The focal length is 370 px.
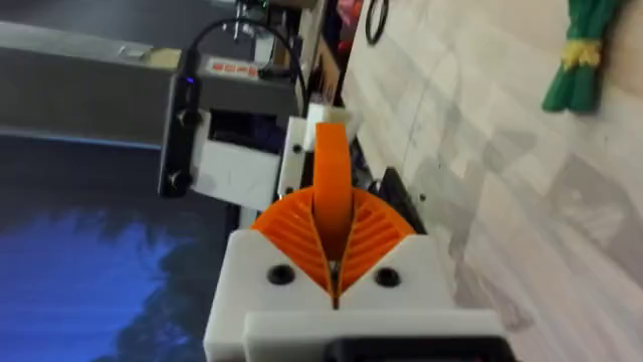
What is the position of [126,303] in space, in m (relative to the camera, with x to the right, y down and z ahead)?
(-1.353, 0.864, 2.482)

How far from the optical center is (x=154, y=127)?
3.576m

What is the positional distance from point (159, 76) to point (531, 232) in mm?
3519

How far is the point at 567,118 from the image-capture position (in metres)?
0.271

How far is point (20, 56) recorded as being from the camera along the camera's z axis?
3.024 metres

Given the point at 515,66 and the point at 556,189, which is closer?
the point at 556,189

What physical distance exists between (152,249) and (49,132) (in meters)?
1.668

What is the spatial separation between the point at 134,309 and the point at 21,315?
63.2cm

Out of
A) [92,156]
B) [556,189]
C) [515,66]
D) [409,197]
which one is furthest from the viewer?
[92,156]

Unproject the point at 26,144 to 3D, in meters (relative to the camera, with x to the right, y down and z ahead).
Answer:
(-2.668, -0.279, 3.268)

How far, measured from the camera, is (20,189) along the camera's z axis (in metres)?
2.918

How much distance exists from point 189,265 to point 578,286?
113.45 inches

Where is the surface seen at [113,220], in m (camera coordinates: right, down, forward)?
(-1.698, 0.360, 2.924)

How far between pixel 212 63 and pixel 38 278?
215.7 centimetres

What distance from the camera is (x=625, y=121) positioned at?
0.229 meters

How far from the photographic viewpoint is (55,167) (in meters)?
3.163

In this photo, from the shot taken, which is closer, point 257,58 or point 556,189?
point 556,189

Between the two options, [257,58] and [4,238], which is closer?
[4,238]

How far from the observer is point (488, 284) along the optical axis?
0.339 m

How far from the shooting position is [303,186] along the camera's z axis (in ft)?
1.096

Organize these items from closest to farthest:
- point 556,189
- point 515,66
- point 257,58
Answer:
point 556,189
point 515,66
point 257,58

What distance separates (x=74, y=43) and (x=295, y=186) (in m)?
3.843

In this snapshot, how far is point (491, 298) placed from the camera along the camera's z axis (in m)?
0.332
